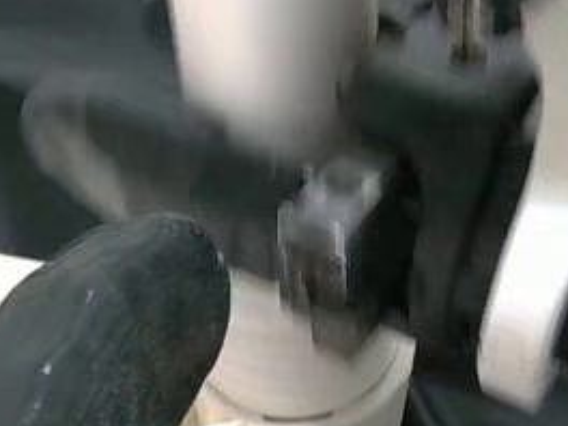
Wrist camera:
does pixel (562,11) sit closer to the lens than pixel (20,291) does
Yes or no?
no

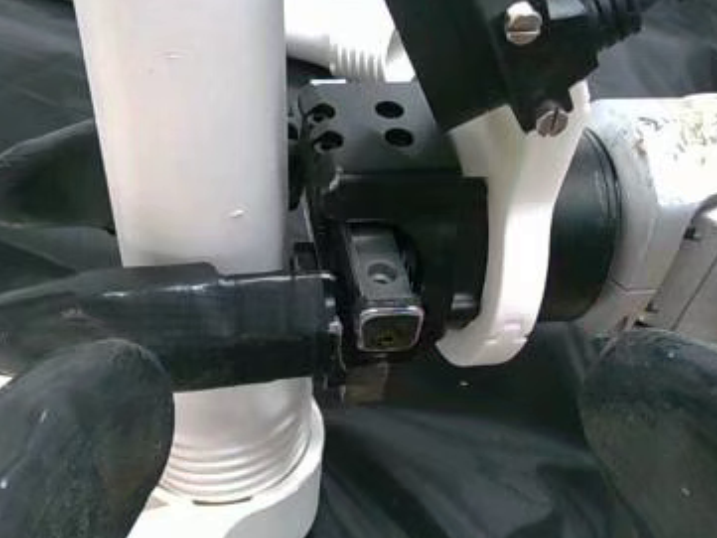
does the socket @ (267,525) sit closer to the lens than pixel (338,102) does
Yes or no?
no

